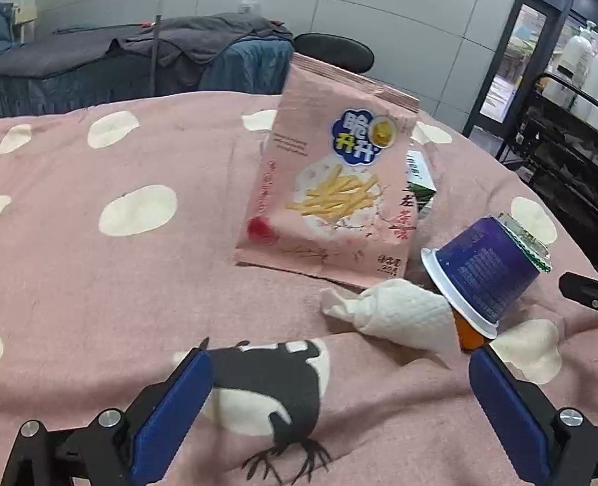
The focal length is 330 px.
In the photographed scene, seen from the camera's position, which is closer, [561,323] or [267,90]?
[561,323]

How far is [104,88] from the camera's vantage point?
31.09 inches

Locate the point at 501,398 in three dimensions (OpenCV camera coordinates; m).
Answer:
(0.058, 0.046, 0.076)

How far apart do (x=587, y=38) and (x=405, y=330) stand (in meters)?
0.954

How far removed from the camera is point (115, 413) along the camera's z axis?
0.224ft

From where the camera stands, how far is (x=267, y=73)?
37.90 inches

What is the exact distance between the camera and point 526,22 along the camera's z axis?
264.9cm

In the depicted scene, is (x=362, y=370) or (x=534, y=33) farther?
(x=534, y=33)

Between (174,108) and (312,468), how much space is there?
41.6cm

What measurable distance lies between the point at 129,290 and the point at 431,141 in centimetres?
35.5

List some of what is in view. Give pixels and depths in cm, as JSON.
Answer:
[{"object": "crumpled tissue", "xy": [400, 319], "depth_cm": 15.8}, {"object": "glossy pink snack bag", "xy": [327, 189], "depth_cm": 19.5}]

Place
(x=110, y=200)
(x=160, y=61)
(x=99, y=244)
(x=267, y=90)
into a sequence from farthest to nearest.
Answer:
(x=267, y=90), (x=160, y=61), (x=110, y=200), (x=99, y=244)

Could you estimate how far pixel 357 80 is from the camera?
187 millimetres

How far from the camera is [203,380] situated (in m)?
0.105

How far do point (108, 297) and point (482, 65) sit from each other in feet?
4.507

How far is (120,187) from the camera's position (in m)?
0.269

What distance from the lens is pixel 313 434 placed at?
0.120 meters

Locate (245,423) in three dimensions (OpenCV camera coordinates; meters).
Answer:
(-0.024, 0.072, 0.119)
